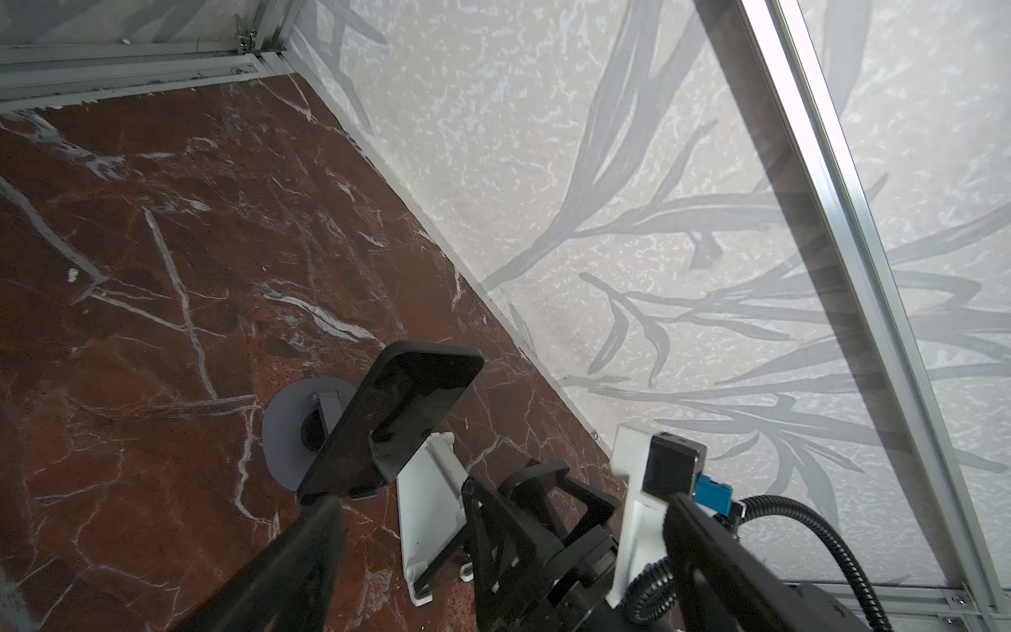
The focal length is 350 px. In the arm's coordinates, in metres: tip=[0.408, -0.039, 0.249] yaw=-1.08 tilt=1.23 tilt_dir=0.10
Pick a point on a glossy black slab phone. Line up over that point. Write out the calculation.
Glossy black slab phone: pixel (393, 409)
Going straight down, the gripper lands at: (228, 552)
Error right in the picture ~ 0.030 m
Error up in the picture ~ 0.066 m
Picture right, in the arm's axes = (cos(yaw), sin(yaw)) = (cos(-1.08), sin(-1.08)) = (0.471, -0.882)
Picture up, in the arm's axes = (-sin(yaw), cos(yaw)) = (0.882, 0.471)
Move = error right * picture right + error up * picture up = 0.030 * (0.471, -0.882) + 0.066 * (0.882, 0.471) = (0.072, 0.005) m
Target = tip + move = (0.408, -0.039) + (0.072, 0.005) = (0.480, -0.034) m
Length of the move = sqrt(0.072**2 + 0.005**2) = 0.072 m
Already lined up (within 0.02 m)? 0.072 >= 0.02, so no
